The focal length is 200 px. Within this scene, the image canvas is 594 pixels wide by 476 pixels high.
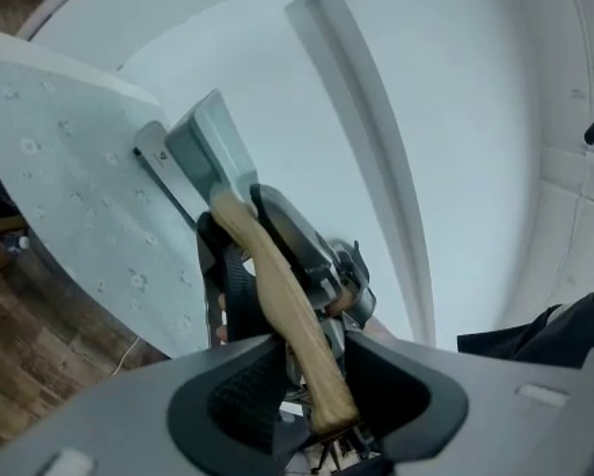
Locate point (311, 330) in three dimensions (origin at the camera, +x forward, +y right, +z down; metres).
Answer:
(0.099, 0.007, 0.048)

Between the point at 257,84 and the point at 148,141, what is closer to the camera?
the point at 148,141

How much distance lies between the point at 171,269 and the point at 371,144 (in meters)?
0.91

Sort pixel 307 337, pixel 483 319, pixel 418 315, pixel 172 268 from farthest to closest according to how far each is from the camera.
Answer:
pixel 483 319
pixel 418 315
pixel 172 268
pixel 307 337

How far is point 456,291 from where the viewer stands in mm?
1298

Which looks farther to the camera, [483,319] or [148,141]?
[483,319]

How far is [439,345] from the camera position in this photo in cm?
166.1

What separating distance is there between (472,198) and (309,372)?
1.36 metres

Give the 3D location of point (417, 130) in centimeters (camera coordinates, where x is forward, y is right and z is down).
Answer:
(68.7, 48.4, -44.2)

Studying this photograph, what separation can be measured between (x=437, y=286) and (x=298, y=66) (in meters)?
1.47

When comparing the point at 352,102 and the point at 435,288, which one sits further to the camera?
the point at 435,288

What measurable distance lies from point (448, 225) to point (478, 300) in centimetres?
133.4

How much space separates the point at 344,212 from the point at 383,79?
0.60 metres

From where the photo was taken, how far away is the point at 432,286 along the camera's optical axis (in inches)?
45.32

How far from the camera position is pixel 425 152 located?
0.74 metres

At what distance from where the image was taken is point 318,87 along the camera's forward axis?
70.0 cm

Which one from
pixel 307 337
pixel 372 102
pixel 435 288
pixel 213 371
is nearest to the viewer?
pixel 213 371

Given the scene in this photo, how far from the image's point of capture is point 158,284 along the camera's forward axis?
0.23 metres

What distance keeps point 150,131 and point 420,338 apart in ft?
8.09

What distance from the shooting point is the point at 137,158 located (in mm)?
309

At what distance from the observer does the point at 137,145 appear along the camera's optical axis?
290mm

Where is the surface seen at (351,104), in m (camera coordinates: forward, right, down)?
(0.754, 0.222, -0.571)

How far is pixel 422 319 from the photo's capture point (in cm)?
160.8
